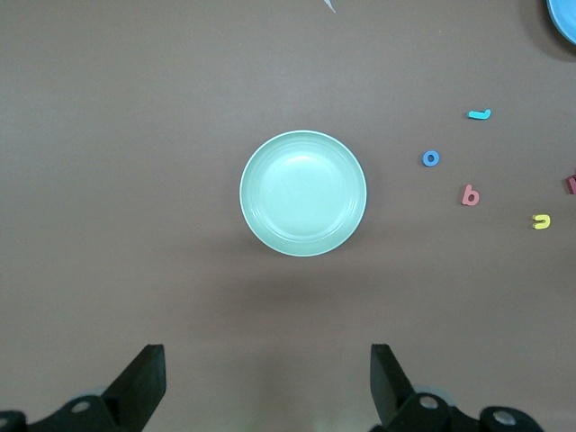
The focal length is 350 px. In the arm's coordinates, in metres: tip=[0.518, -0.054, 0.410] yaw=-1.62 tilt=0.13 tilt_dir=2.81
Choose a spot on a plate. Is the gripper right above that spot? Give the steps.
Plate: at (302, 184)
Going straight down, the gripper lands at: (293, 203)
Gap right in the picture ≈ 0.014 m
Gap up in the picture ≈ 0.032 m
Picture right, in the arm's axes = (cos(yaw), sin(yaw)) = (cos(-1.62), sin(-1.62)) = (-0.049, -0.999)
Picture up, in the arm's axes = (-sin(yaw), cos(yaw)) = (0.999, -0.049)
Move = gap right * picture right + gap up * picture up = 0.014 * (-0.049, -0.999) + 0.032 * (0.999, -0.049) = (0.031, -0.016) m
Target = tip + move = (0.518, -0.054) + (0.031, -0.016) = (0.549, -0.070) m
Distance to move = sqrt(0.031^2 + (-0.016)^2) = 0.035 m
Lined up (within 0.02 m)? 0.035 >= 0.02, so no
